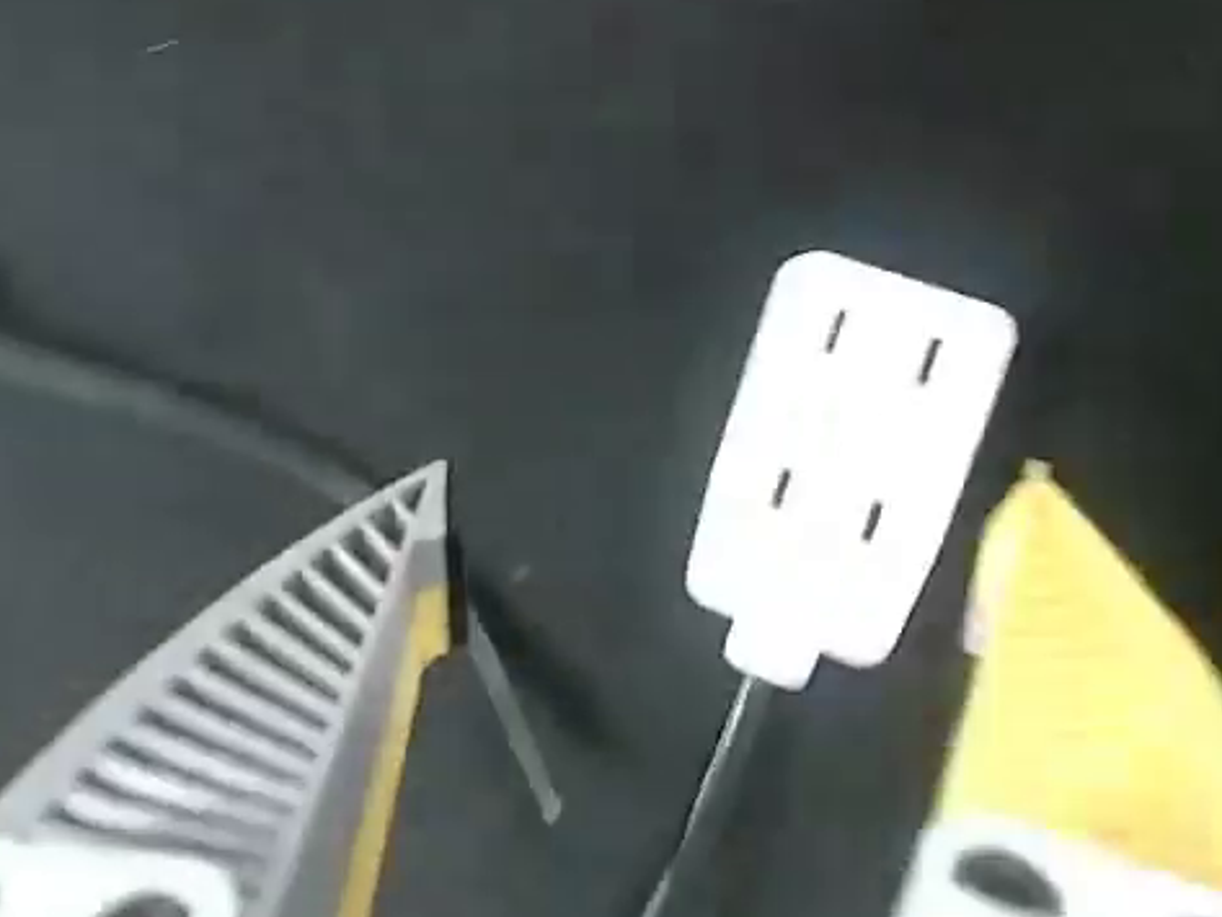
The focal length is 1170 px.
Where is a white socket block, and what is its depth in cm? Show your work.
Position in the image: (853, 463)
Endpoints: (771, 680), (904, 281)
Apparent size = √((904 − 771)² + (680 − 281)²) = 421 px
True size ≈ 6.0 cm
Distance = focal length × true size / apparent size = 1170 × 6.0 / 421 = 16.7 cm
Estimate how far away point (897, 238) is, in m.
0.172
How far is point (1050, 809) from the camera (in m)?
0.083
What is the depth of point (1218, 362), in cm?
16.3
